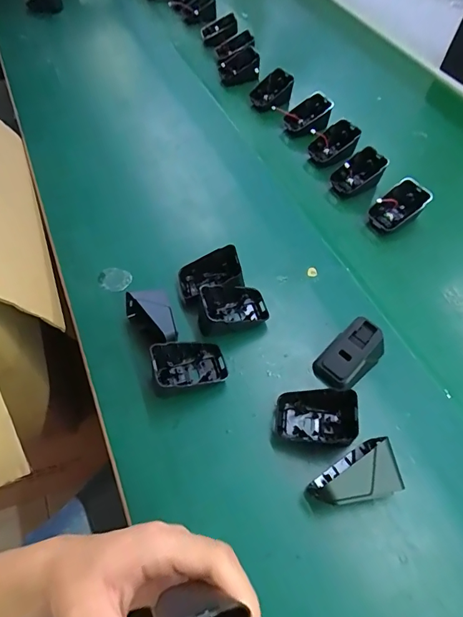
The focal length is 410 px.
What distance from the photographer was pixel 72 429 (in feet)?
2.236

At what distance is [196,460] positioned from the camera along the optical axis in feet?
1.162

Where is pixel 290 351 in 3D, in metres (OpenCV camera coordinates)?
(0.059, 0.043, 0.405)

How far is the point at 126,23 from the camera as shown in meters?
0.835

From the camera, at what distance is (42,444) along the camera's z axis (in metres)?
0.692

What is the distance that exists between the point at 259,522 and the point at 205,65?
0.738m

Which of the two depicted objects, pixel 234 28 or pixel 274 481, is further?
pixel 234 28

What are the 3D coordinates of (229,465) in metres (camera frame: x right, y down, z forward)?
(-0.002, 0.135, 0.349)

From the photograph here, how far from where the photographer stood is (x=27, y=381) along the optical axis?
1.608ft

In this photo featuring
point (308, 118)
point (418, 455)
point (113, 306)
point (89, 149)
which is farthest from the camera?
point (89, 149)

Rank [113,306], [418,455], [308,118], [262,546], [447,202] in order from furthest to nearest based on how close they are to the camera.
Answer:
[447,202]
[308,118]
[113,306]
[418,455]
[262,546]

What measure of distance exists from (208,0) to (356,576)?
37.11 inches

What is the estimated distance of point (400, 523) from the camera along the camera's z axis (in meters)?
0.323

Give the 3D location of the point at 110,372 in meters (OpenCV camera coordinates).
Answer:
(-0.123, 0.065, 0.415)

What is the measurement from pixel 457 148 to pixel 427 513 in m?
0.793

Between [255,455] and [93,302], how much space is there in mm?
243

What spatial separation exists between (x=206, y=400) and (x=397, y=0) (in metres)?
1.149

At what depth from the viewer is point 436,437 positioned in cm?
36.7

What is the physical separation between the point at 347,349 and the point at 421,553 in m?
0.167

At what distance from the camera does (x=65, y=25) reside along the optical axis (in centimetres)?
81.8

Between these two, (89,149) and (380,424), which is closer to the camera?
(380,424)

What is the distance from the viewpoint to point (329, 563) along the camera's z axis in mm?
306

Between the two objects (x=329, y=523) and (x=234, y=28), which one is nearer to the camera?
(x=329, y=523)
